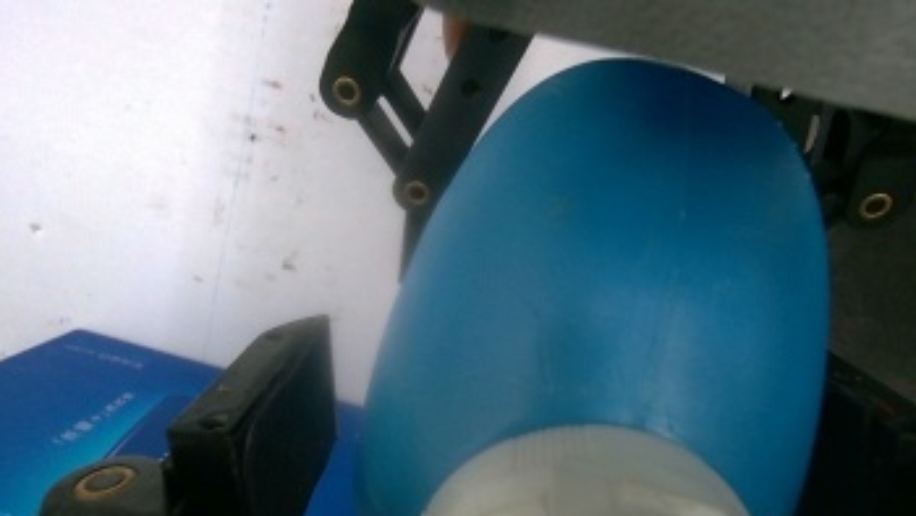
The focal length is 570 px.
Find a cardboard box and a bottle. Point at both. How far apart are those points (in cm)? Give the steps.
Cardboard box: at (77, 402), depth ≈ 28.8 cm
Bottle: at (598, 386), depth ≈ 6.7 cm
Offset across the image ≈ 21.8 cm
Depth offset = 28.8 - 6.7 = 22.1 cm
Total distance = √(offset across the image² + depth offset²) = √(21.8² + 22.1²) = 31.0 cm
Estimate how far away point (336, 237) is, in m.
0.341
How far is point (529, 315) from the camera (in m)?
0.070
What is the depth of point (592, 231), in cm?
7.1
